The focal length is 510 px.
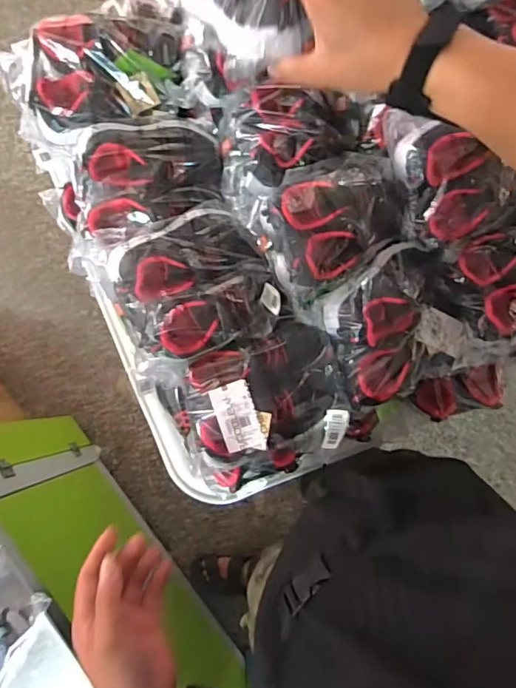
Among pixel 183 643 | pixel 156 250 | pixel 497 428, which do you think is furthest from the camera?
pixel 497 428

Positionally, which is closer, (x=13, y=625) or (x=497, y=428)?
(x=13, y=625)

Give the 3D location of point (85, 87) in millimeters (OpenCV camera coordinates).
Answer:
(-221, -327, 648)

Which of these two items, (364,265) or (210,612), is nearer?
(364,265)

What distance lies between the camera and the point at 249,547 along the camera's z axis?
144.8 centimetres

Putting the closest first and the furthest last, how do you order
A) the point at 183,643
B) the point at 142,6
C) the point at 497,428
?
the point at 142,6
the point at 183,643
the point at 497,428

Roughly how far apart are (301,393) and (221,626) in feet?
3.461

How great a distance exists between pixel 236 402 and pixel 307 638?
26.4 centimetres

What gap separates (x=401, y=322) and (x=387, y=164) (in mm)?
206

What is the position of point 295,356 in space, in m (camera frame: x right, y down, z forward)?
(0.048, 0.016, 0.654)

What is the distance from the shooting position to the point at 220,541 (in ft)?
4.784

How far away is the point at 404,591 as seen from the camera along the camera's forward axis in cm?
35.6

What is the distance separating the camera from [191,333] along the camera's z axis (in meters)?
0.609

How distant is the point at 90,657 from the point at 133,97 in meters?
0.646

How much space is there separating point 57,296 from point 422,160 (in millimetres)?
1196

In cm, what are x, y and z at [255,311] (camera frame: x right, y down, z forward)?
(-0.3, -4.2, 64.8)

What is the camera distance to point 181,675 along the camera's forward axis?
1.347 m

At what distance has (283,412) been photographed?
0.619m

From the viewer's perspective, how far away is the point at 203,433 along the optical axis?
2.011 ft

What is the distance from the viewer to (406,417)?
2.398 feet

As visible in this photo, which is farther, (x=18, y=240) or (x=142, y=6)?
(x=18, y=240)

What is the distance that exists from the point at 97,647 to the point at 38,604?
0.387m

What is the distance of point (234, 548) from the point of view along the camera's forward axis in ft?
4.776
